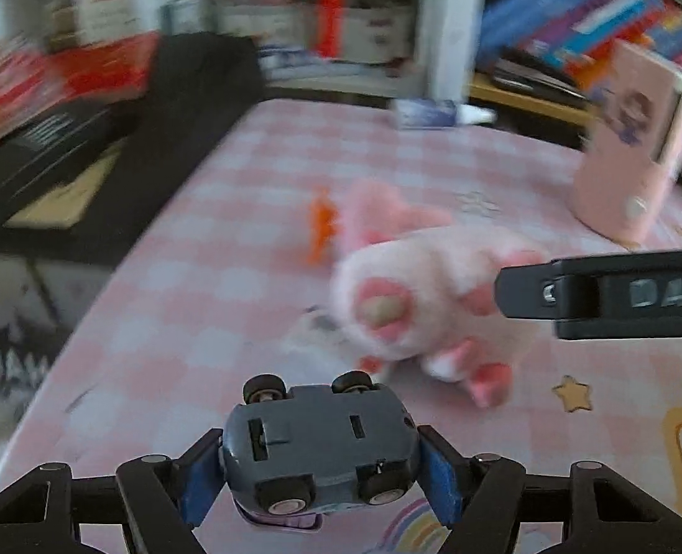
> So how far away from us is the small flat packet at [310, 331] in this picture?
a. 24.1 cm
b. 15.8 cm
a. 24.1 cm
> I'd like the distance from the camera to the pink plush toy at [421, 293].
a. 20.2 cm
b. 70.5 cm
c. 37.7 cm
a. 20.2 cm
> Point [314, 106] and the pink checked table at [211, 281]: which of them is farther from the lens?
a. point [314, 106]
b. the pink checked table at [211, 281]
a. point [314, 106]
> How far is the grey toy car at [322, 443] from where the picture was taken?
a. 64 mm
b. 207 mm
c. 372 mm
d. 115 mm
d. 115 mm
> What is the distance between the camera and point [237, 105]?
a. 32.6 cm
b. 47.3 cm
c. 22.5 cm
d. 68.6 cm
b. 47.3 cm
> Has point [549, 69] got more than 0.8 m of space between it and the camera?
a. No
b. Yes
a. No
